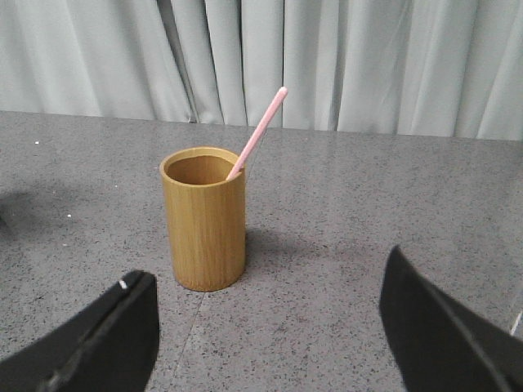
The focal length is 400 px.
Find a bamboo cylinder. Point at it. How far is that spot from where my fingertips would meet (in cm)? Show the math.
Where the fingertips would meet: at (269, 296), depth ~ 11.7 cm
Bamboo cylinder: at (204, 203), depth ~ 36.5 cm
Forward = object depth - fingertip depth = 36.5 - 11.7 = 24.8 cm
Right of the fingertips ~ -5.2 cm
Down from the fingertips ~ -1.6 cm
Distance = sqrt(forward**2 + right**2 + down**2) = sqrt(24.8**2 + (-5.2)**2 + (-1.6)**2) = 25.4 cm
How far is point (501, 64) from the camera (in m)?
0.69
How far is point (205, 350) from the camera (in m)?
0.36
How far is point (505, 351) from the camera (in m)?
0.07
